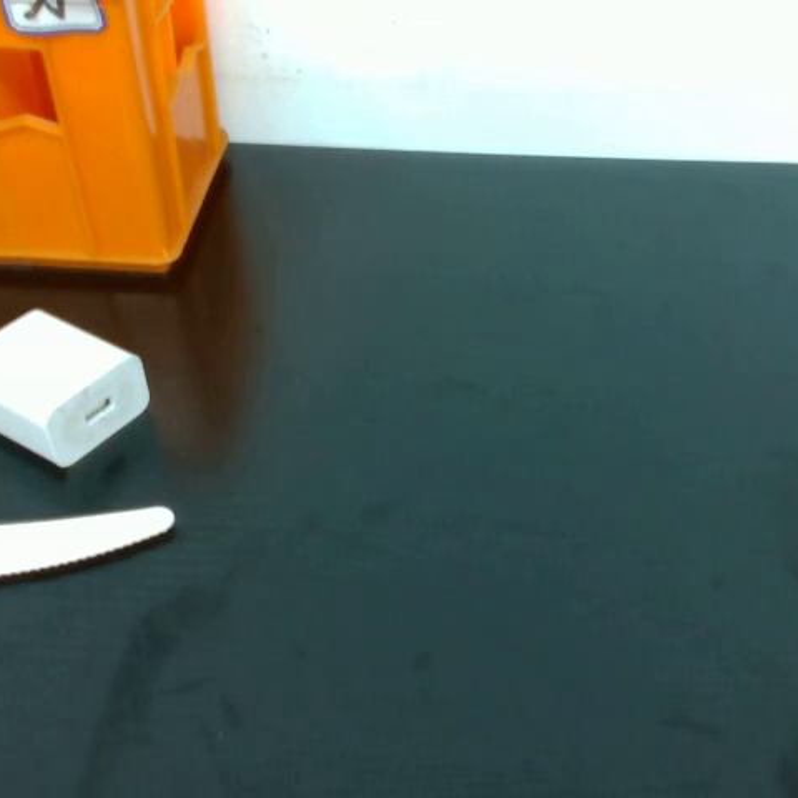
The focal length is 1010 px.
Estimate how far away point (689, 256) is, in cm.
53.2
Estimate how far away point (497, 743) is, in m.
0.318
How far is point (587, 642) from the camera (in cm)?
34.8
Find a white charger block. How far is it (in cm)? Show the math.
Location: (50, 386)
Endpoints: (22, 447), (80, 329)
Size in the image = sqrt((80 - 22)^2 + (447 - 329)^2) = 131 px
Physical size: about 5.0 cm
Depth = focal length * physical size / size in the image = 1010 * 5.0 / 131 = 38.5 cm
